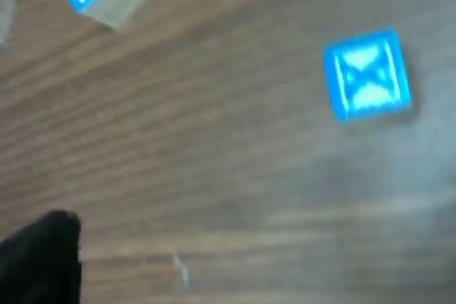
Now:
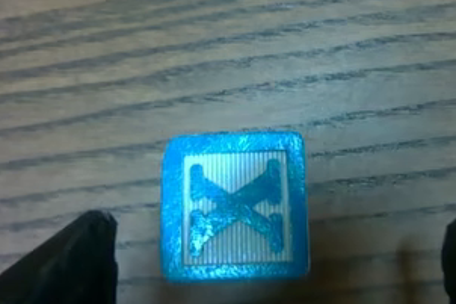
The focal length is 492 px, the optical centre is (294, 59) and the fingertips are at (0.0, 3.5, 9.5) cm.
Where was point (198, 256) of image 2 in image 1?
[353, 106]
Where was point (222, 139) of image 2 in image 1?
[352, 43]
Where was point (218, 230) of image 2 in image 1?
[360, 91]
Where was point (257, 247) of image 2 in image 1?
[381, 95]
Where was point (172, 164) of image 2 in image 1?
[329, 61]
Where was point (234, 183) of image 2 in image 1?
[363, 64]
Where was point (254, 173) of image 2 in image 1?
[372, 56]
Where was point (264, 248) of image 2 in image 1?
[385, 95]
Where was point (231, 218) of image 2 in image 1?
[365, 83]
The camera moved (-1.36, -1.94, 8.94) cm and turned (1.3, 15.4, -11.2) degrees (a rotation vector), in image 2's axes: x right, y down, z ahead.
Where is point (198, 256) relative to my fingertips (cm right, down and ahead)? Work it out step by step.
Match in image 1: (353, 106)
Lens distortion: small
With the camera's turn undone = (353, 106) rotated by (-1.3, -15.4, 11.2) degrees = (209, 115)
Parallax in y = 115 - 256 = -141 px
Pixels from centre = 115 - 59 = 56 px
Depth = (focal length * move down - pixels from centre * move ahead) / parallax = (492 * (-1.94) - 56 * 8.94) / (-141) = (-954.48 - 500.64) / (-141) = -1455.12 / (-141) = 10.3 cm
Right of the camera = (x - centre x) * depth / focal length = (198 - 294) * 10.3 / 492 = -2.0 cm
Down from the camera = (y - centre y) * depth / focal length = (256 - 59) * 10.3 / 492 = 4.1 cm
Offset = (right, down, depth) - fingertips = (-2.0, 4.1, 10.3) - (0.0, 3.5, 9.5) = (-2.0, 0.6, 0.8) cm
Is that point where the fingertips would close? maybe
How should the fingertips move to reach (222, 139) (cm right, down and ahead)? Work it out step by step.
Match in image 1: (352, 43)
Lens distortion: small
With the camera's turn undone = (352, 43) rotated by (-1.3, -15.4, 11.2) degrees = (221, 53)
Parallax in y = 53 - 139 = -86 px
Pixels from centre = 53 - 59 = -6 px
Depth = (focal length * move down - pixels from centre * move ahead) / parallax = (492 * (-1.94) - (-6) * 8.94) / (-86) = (-954.48 - (-53.64)) / (-86) = -900.84 / (-86) = 10.5 cm
Right of the camera = (x - centre x) * depth / focal length = (222 - 294) * 10.5 / 492 = -1.5 cm
Down from the camera = (y - centre y) * depth / focal length = (139 - 59) * 10.5 / 492 = 1.7 cm
Offset = (right, down, depth) - fingertips = (-1.5, 1.7, 10.5) - (0.0, 3.5, 9.5) = (-1.5, -1.8, 1.0) cm
Is that point where the fingertips would close? no
